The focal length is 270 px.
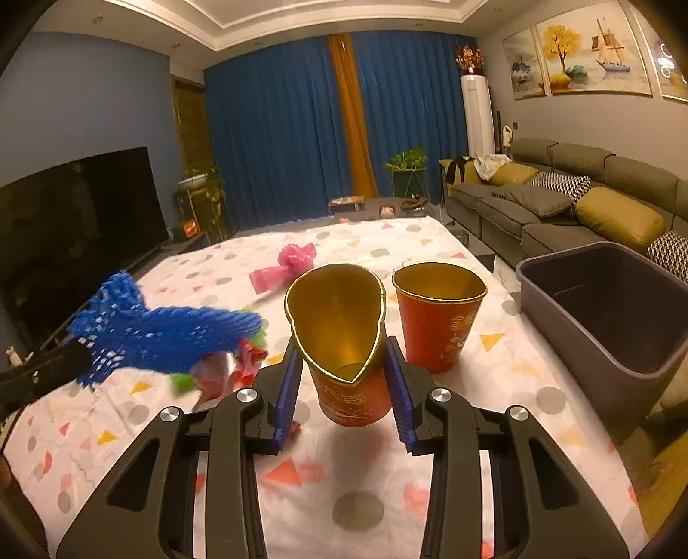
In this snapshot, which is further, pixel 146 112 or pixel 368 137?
pixel 368 137

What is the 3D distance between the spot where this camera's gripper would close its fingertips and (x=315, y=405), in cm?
10.4

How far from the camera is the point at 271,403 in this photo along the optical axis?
0.07 m

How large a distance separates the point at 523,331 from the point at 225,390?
0.931 feet

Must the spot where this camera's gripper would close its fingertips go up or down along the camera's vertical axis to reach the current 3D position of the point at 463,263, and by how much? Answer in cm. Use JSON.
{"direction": "up", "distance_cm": 6.4}

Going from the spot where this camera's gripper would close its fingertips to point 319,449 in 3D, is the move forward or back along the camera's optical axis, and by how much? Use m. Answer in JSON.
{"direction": "forward", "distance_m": 0.037}

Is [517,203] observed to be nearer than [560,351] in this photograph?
No

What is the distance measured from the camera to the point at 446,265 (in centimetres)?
22.1

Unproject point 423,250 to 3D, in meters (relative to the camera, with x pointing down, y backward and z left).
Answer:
(-0.055, -0.447, -0.141)

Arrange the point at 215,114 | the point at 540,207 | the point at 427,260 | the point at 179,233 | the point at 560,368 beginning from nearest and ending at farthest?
the point at 560,368 < the point at 427,260 < the point at 540,207 < the point at 179,233 < the point at 215,114

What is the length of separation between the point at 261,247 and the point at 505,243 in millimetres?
1571

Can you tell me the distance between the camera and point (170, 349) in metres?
0.13

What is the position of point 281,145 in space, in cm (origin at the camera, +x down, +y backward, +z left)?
(-165.5, -287.3, 73.5)

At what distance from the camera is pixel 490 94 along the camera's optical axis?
233.1cm

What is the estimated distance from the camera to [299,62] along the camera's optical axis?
93.63 inches

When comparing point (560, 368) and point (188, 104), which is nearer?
point (560, 368)

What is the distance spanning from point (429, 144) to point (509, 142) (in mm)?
1009

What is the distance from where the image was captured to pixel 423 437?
6.3 centimetres

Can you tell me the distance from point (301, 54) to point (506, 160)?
103.92 inches

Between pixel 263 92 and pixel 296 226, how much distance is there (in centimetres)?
180.3

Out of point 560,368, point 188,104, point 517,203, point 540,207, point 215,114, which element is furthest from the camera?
point 215,114

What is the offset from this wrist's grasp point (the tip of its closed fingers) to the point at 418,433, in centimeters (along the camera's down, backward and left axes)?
(0.7, 6.5, -2.1)

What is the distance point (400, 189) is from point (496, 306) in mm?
1154

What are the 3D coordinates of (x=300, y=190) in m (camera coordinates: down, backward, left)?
(-1.120, -3.131, 0.519)

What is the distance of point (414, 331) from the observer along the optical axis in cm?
20.3

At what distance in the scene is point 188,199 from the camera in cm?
201.9

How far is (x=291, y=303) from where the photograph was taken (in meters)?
0.14
